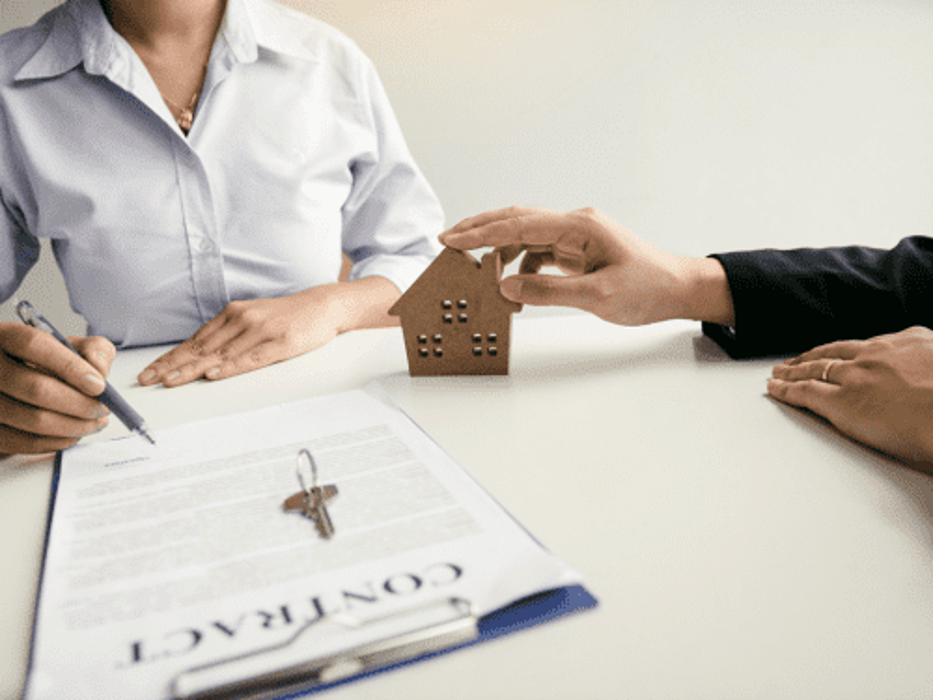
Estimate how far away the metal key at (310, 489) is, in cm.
38.1
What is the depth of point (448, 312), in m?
0.621
